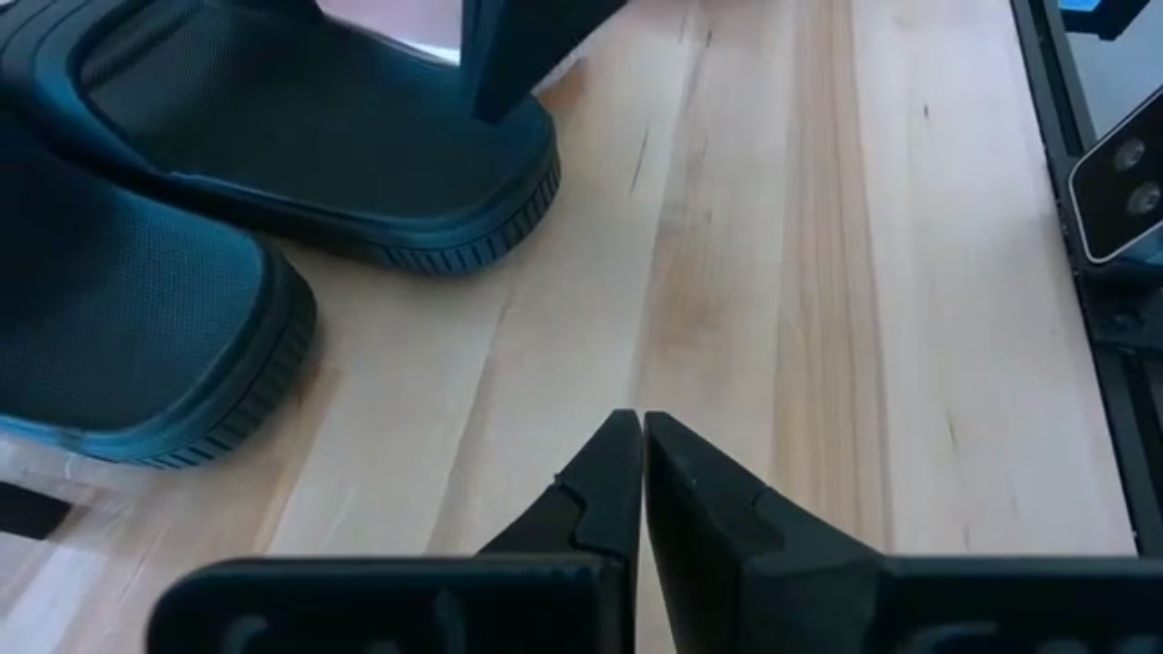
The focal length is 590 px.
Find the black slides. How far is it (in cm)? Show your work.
Pixel: (126, 327)
Endpoints: (48, 443), (168, 206)
Size in the image = sqrt((168 - 48)^2 + (443 - 206)^2) = 266 px
Physical size: about 8.0 cm
Distance = focal length * physical size / size in the image = 590 * 8.0 / 266 = 17.7 cm
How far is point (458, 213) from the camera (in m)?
0.18
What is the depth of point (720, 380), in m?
0.19
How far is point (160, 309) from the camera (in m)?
0.17
